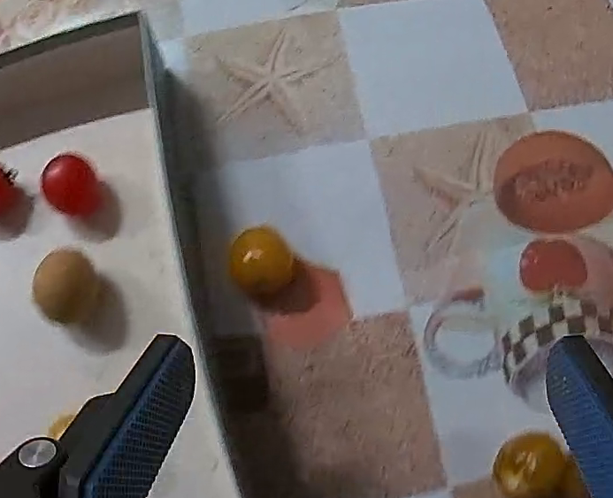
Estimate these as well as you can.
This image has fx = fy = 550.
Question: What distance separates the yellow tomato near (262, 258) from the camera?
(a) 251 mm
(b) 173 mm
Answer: (b) 173 mm

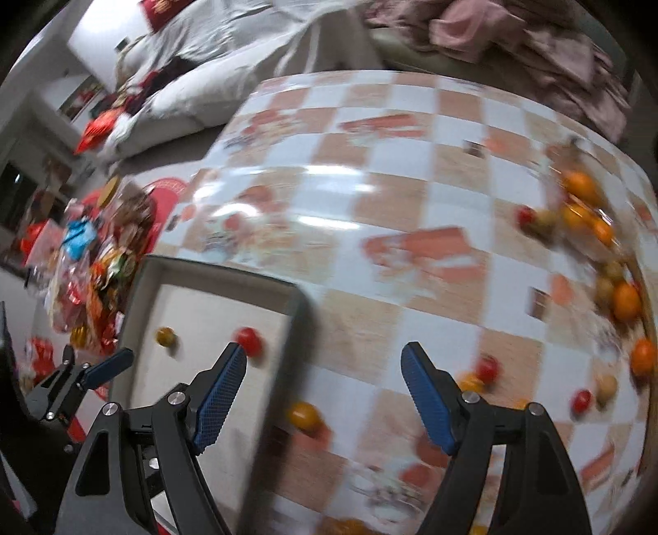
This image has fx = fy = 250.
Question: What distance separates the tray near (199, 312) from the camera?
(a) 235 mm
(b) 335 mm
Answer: (a) 235 mm

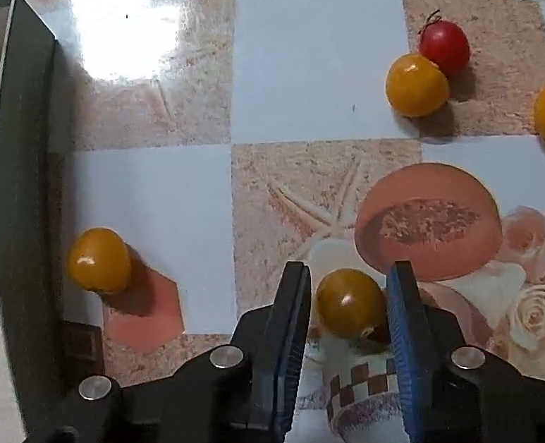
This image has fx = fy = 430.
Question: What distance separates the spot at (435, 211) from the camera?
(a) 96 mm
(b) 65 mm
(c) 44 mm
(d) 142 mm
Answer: (d) 142 mm

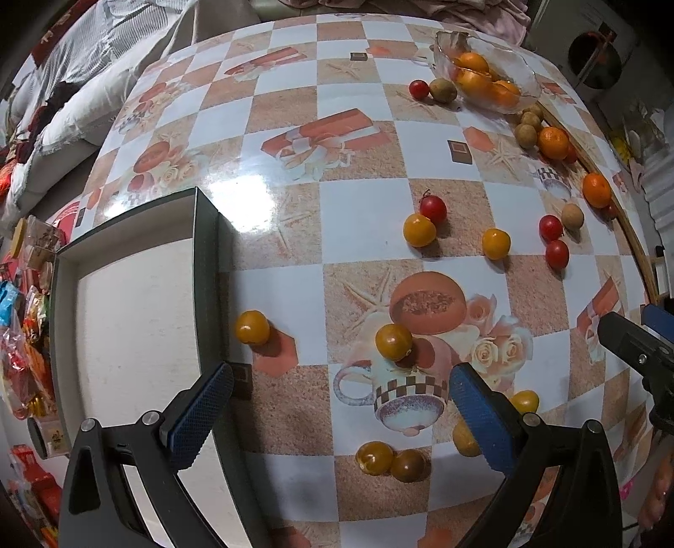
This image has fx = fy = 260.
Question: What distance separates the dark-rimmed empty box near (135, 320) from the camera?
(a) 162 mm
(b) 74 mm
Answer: (a) 162 mm

